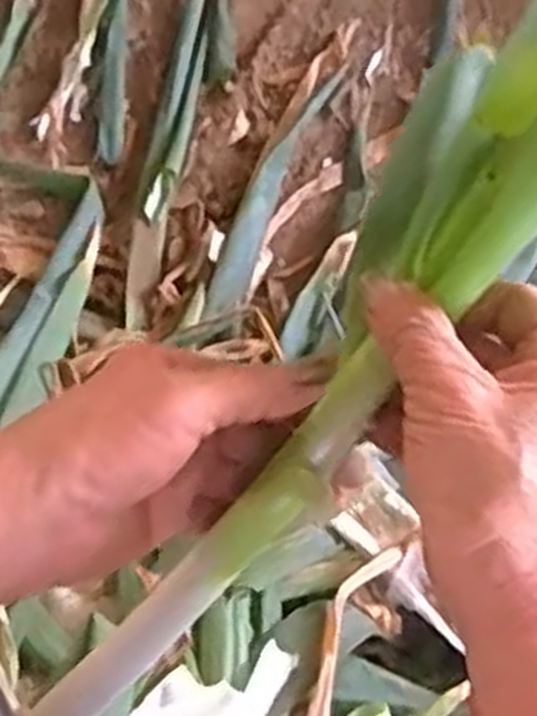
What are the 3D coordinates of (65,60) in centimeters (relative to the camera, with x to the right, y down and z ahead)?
(-19.2, -28.0, 96.0)

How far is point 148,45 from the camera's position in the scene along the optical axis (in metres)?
0.988

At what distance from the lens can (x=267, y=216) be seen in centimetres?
89.9

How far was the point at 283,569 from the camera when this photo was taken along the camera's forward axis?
0.628 m

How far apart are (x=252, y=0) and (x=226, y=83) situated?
11.1 centimetres

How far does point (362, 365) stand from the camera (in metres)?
0.371

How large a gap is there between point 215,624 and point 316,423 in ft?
0.776

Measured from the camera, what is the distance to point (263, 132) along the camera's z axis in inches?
37.14

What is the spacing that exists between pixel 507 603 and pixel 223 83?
759mm

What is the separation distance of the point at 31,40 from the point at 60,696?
0.734 metres

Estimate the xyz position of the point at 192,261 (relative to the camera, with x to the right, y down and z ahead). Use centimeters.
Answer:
(-6.5, -8.2, 86.1)

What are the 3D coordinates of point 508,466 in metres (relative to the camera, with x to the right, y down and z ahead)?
(0.071, 0.032, 0.291)

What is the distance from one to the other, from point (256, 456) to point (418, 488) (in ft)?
0.356

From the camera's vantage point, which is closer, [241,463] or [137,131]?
[241,463]

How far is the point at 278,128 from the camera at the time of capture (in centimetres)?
93.6

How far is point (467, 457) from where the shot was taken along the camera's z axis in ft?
0.969

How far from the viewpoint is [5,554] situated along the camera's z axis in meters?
0.319

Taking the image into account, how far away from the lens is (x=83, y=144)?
93.9 cm

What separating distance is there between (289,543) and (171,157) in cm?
42.3
